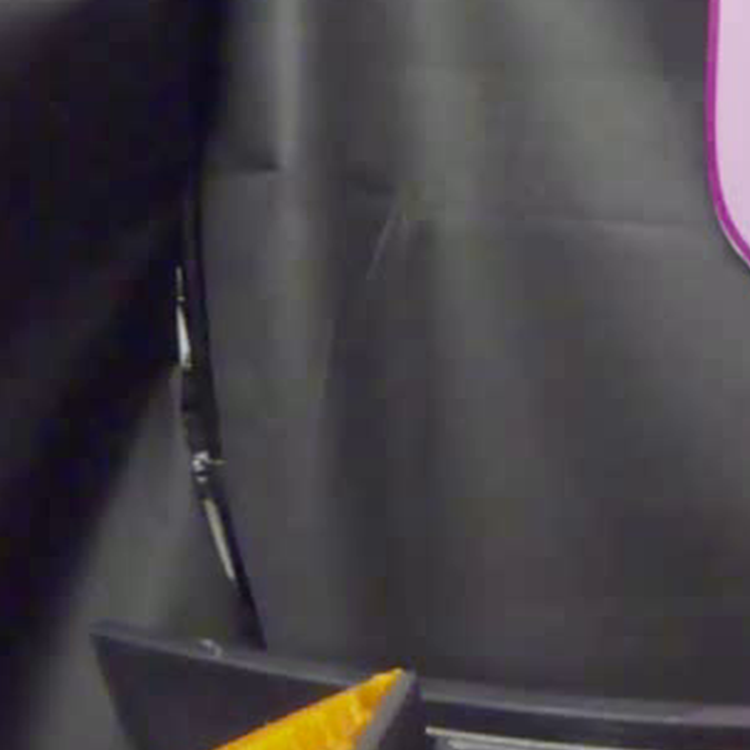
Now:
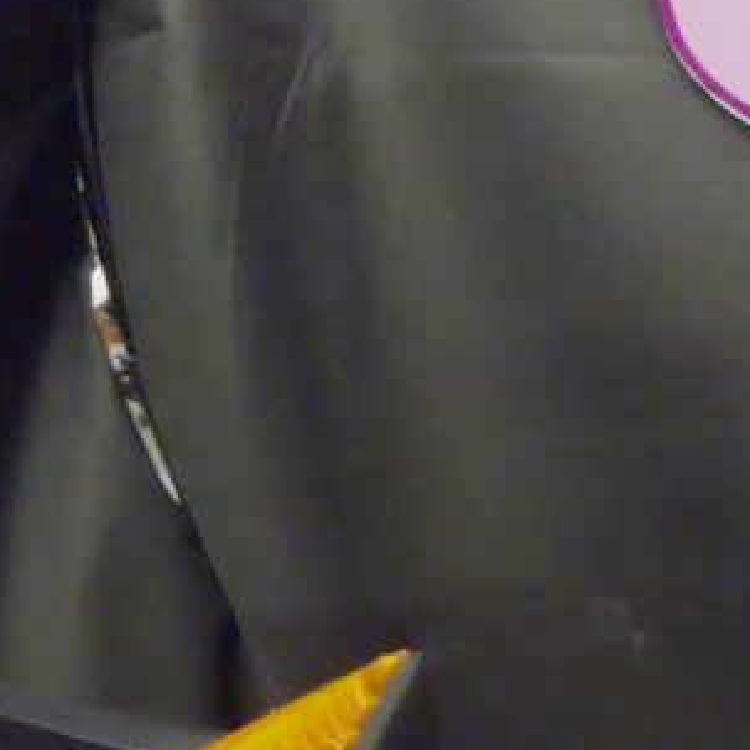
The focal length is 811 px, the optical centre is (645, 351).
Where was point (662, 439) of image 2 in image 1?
[692, 571]
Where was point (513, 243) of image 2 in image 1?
[571, 390]
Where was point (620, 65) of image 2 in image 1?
[673, 237]
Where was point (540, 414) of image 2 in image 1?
[584, 543]
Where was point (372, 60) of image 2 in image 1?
[457, 219]
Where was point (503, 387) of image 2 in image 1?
[553, 516]
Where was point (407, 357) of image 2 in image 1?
[468, 484]
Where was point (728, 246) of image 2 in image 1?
out of view
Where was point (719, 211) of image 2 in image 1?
out of view
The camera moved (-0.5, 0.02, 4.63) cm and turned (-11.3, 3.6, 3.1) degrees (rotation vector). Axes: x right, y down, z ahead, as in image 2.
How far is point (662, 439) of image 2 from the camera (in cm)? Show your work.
Match in image 1: (692, 571)
Lens distortion: too large to triangulate
Depth by eye ≈ 38.7 cm
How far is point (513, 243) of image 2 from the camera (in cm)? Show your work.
Match in image 1: (571, 390)
Lens distortion: too large to triangulate
Depth by eye ≈ 35.4 cm
